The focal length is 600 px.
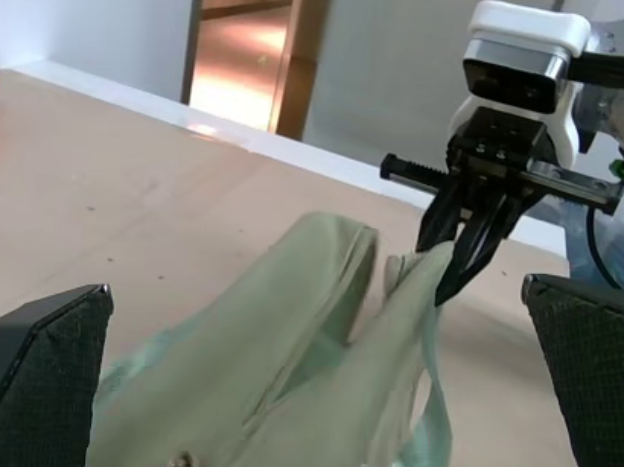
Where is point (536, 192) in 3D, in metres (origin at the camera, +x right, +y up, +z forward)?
(0.112, 0.020, 0.311)

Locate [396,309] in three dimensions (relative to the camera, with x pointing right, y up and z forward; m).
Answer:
(0.035, -0.031, 0.251)

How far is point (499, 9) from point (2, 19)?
74.6 centimetres

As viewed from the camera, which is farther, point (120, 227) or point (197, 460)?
point (120, 227)

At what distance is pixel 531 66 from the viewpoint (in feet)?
0.849

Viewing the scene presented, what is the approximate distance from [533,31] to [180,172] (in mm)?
446

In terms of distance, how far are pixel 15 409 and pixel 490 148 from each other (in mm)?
282

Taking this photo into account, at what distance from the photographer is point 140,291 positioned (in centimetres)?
43.6

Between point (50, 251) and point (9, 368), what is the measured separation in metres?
0.422

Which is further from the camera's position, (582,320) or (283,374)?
(283,374)

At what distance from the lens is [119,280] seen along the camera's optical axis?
44.1 cm

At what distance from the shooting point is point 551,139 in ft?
1.015

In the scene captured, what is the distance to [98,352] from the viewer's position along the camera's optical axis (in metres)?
0.095

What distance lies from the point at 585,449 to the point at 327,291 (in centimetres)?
19.4

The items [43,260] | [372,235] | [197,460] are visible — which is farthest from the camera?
[43,260]

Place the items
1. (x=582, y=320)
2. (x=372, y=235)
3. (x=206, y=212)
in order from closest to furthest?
(x=582, y=320) < (x=372, y=235) < (x=206, y=212)

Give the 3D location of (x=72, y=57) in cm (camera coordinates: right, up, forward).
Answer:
(-37.2, 27.6, 93.0)

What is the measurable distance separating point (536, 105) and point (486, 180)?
0.150 feet

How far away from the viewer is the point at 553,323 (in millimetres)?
97

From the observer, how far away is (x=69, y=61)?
0.930m

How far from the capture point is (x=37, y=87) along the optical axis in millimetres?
788

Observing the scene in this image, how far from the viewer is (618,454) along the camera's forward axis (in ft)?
0.258

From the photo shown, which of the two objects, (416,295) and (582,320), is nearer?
(582,320)
